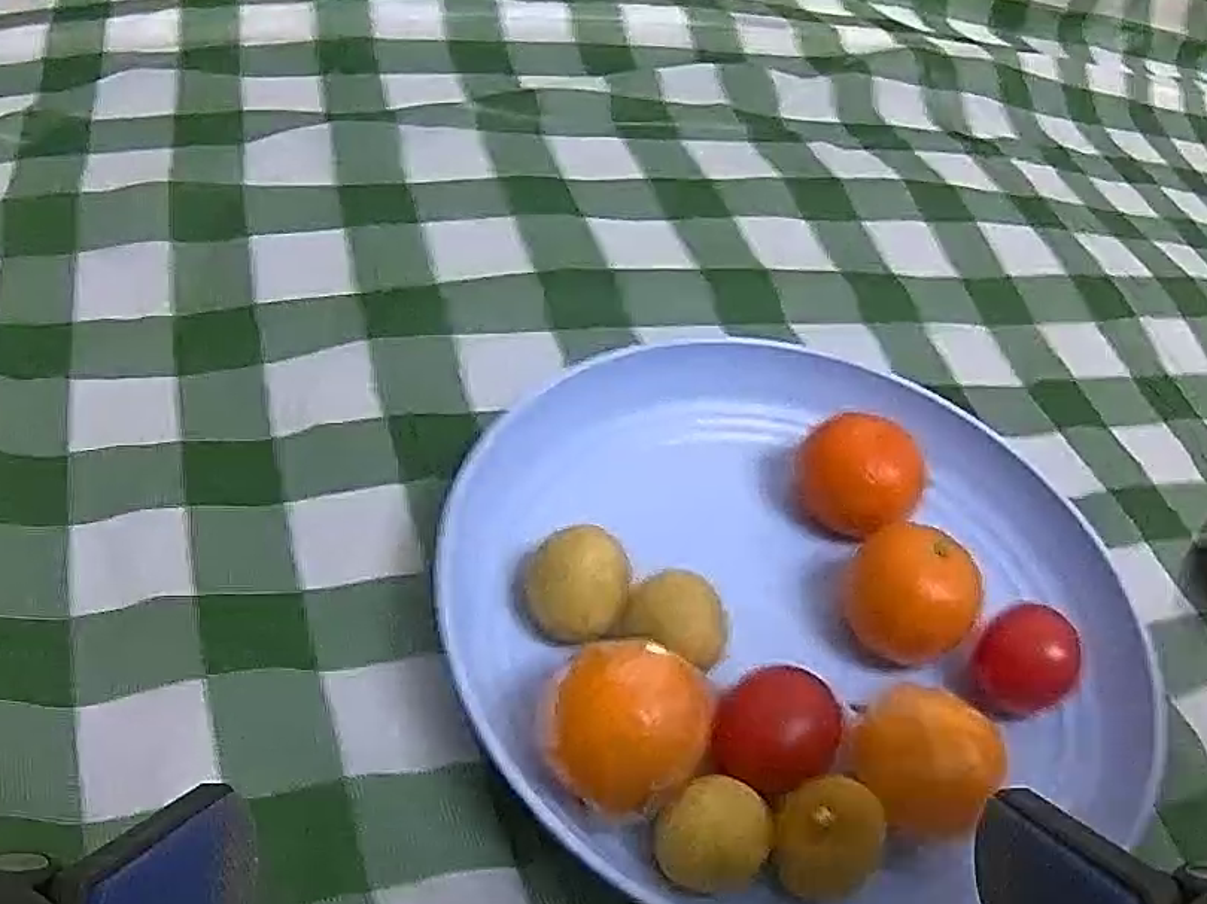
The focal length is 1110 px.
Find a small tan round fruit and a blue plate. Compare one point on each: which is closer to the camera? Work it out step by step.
Small tan round fruit: pixel (574, 580), depth ≈ 27.1 cm
Blue plate: pixel (665, 446), depth ≈ 32.8 cm
Depths: 27.1 < 32.8
Closer: small tan round fruit
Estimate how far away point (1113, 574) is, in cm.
30.9
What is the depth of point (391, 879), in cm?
22.8
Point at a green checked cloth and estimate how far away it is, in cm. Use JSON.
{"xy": [201, 9], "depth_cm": 44.5}
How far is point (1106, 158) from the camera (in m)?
0.568
